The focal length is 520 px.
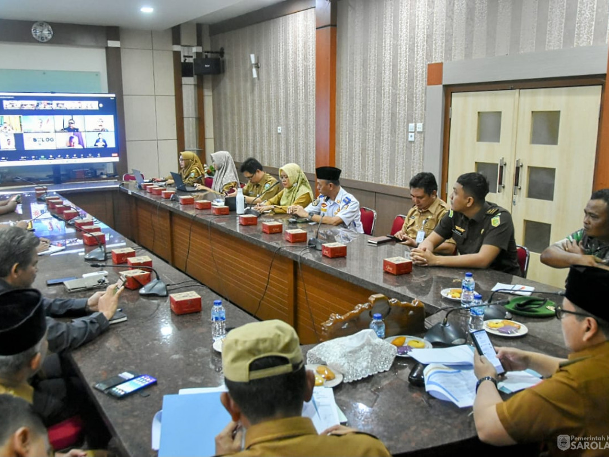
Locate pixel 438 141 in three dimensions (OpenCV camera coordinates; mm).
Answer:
(1278, -825, 4978)

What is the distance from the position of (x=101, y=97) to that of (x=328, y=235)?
551 centimetres

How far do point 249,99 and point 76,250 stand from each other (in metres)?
5.23

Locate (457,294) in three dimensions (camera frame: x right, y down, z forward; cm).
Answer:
(67, 29, 228)

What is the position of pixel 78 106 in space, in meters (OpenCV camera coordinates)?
(-3.24, -1.75, 7.48)

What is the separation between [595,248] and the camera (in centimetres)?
269

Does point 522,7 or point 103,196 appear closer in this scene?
point 522,7

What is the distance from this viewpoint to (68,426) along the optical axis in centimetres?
180

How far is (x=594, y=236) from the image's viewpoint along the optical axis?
266 centimetres

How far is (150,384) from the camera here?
162 centimetres

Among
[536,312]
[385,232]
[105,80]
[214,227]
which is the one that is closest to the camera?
[536,312]

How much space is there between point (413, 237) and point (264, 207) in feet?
4.60

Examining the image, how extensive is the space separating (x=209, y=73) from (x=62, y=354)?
23.6 feet

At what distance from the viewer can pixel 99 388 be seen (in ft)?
5.24

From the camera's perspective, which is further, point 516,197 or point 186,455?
point 516,197

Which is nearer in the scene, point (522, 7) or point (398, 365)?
point (398, 365)

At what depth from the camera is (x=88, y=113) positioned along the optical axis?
7587 millimetres

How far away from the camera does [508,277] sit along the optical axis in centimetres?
257

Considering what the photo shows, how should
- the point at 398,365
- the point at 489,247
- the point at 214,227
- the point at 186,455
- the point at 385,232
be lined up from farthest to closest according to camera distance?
1. the point at 385,232
2. the point at 214,227
3. the point at 489,247
4. the point at 398,365
5. the point at 186,455

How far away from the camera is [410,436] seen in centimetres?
134

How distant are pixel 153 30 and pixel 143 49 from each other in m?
0.33

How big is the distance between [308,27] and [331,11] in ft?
2.04

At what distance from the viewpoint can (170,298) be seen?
2249mm
